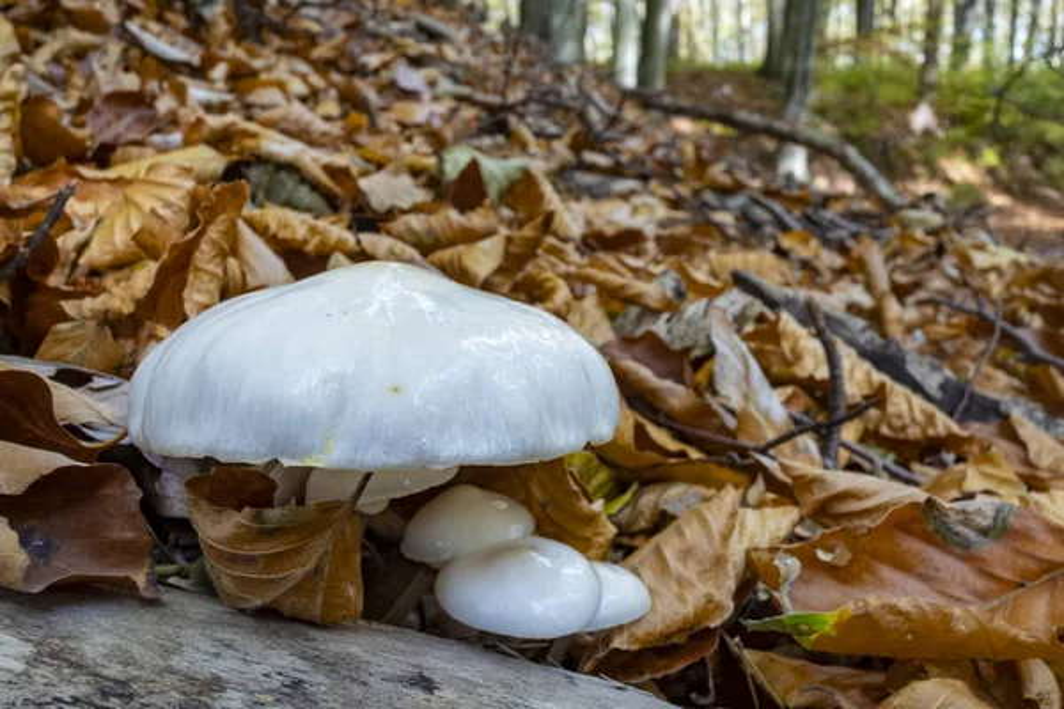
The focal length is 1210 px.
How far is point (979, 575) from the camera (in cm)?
24.6
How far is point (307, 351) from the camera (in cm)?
19.4
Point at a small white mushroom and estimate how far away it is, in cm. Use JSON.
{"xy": [522, 589], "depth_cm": 21.4}
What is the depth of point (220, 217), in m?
0.29
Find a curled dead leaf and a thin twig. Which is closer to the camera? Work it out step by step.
Curled dead leaf: pixel (277, 548), depth ≈ 20.6 cm
Thin twig: pixel (832, 383), depth ≈ 33.3 cm
Comparison: 20.6 < 33.3
Answer: curled dead leaf
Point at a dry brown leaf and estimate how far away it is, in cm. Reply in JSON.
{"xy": [694, 571], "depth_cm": 25.0}
